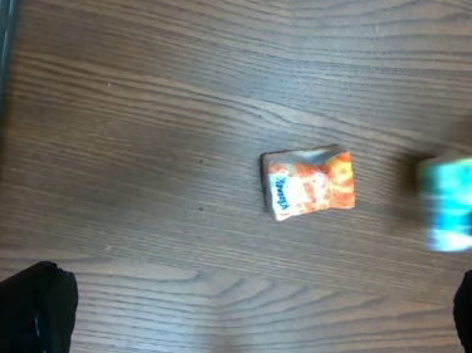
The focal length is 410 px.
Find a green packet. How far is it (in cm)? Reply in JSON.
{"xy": [458, 180], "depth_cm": 32.9}
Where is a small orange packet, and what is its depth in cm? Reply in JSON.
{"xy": [307, 175], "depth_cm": 34.1}
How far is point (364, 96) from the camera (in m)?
0.371
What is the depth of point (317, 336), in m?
0.395
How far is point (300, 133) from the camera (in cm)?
36.7
